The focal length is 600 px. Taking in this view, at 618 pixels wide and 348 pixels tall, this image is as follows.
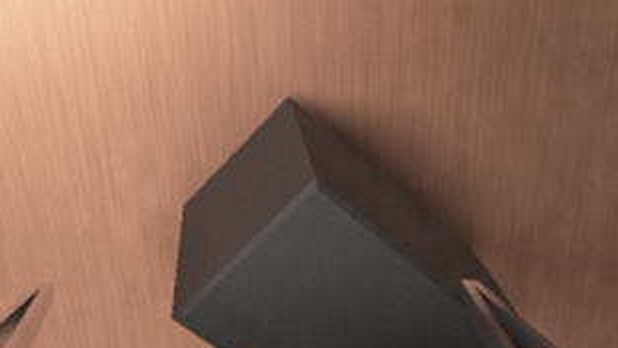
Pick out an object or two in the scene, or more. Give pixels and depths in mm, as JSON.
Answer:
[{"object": "block", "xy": [341, 297], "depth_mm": 152}]

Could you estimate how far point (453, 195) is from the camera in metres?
0.214

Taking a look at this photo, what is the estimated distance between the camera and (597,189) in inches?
8.70

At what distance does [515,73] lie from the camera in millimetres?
197

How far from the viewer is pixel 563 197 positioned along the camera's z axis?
0.221 meters

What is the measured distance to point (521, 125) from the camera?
20.6 centimetres

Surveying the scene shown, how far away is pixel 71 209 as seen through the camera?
19.7 centimetres
